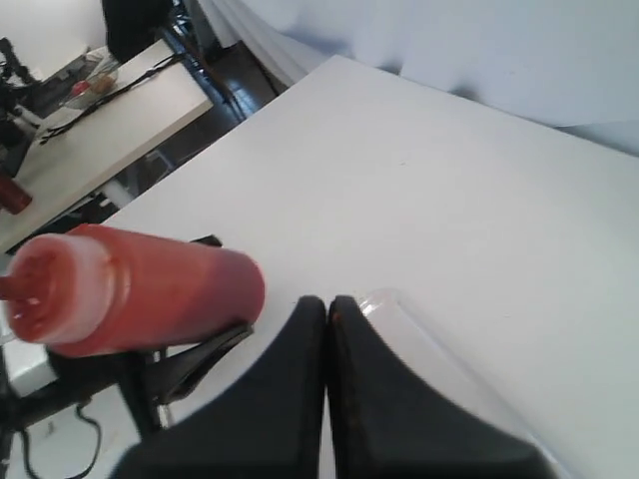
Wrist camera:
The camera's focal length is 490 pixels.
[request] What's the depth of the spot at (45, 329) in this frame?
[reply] 0.211 m
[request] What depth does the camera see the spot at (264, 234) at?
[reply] 0.653 m
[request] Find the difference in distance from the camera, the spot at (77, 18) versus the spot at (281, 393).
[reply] 2.710 m
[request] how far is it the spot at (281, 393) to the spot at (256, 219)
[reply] 0.627 m
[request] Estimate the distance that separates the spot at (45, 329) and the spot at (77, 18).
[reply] 3.085 m
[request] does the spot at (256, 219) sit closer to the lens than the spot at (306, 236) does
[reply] no
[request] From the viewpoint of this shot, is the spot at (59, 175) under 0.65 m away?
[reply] no
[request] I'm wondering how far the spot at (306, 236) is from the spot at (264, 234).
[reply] 0.076 m
